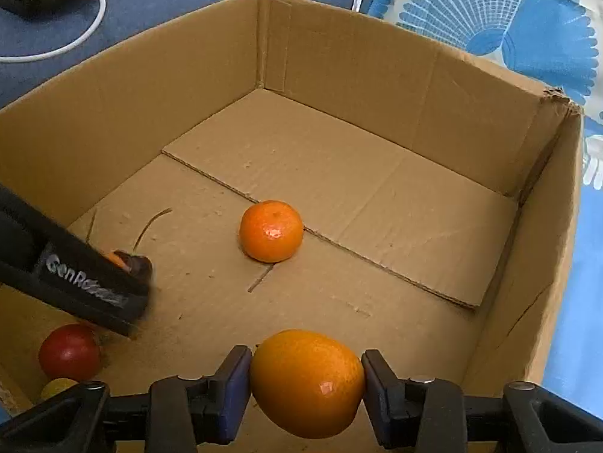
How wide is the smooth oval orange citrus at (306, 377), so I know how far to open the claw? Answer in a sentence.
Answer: For the smooth oval orange citrus at (306, 377), the width is 0.033 m.
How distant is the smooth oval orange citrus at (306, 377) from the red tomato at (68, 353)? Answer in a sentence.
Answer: The red tomato at (68, 353) and the smooth oval orange citrus at (306, 377) are 0.140 m apart.
